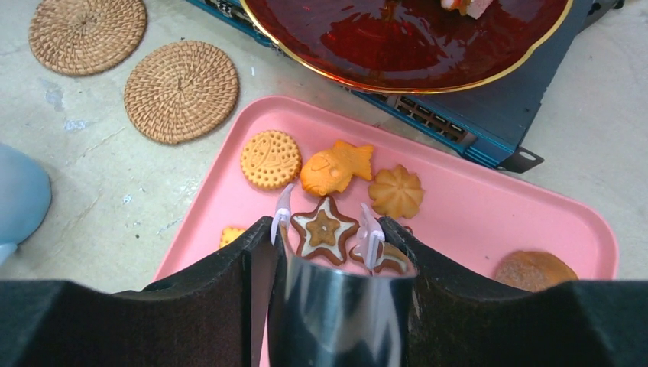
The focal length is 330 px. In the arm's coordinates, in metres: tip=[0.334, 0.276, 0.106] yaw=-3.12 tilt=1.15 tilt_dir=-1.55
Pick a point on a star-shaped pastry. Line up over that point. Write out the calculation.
Star-shaped pastry: pixel (324, 232)
Where the gripper would land: (329, 242)
Error right in the image ≈ -0.004 m
Error up in the image ≈ 0.007 m
Image right, in the arm's axes = (cos(yaw), sin(yaw)) = (cos(-3.12), sin(-3.12)) = (-1.000, -0.022)
Image up, in the arm's axes = (-sin(yaw), cos(yaw)) = (0.022, -1.000)
Move = error right · image right + error up · image up = -0.004 · (-1.000, -0.022) + 0.007 · (0.022, -1.000) = (0.004, -0.007) m
New position = tip + move = (0.334, 0.276) + (0.004, -0.007) = (0.338, 0.269) m
Length of the move = √(0.004² + (-0.007)²) = 0.008 m
Lined up to begin with (within 0.02 m)? 0.008 < 0.02, so yes
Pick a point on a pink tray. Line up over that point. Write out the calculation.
Pink tray: pixel (489, 222)
Where the gripper would land: (329, 242)
Error right in the image ≈ 0.122 m
Error up in the image ≈ 0.016 m
Image right, in the arm's axes = (cos(yaw), sin(yaw)) = (cos(-3.12), sin(-3.12)) = (-1.000, -0.022)
Image up, in the arm's axes = (-sin(yaw), cos(yaw)) = (0.022, -1.000)
Move = error right · image right + error up · image up = 0.122 · (-1.000, -0.022) + 0.016 · (0.022, -1.000) = (-0.122, -0.019) m
New position = tip + move = (0.334, 0.276) + (-0.122, -0.019) = (0.212, 0.257) m
Length of the move = √((-0.122)² + (-0.019)²) = 0.123 m
Lined up to begin with (within 0.02 m)? 0.123 ≥ 0.02, so no
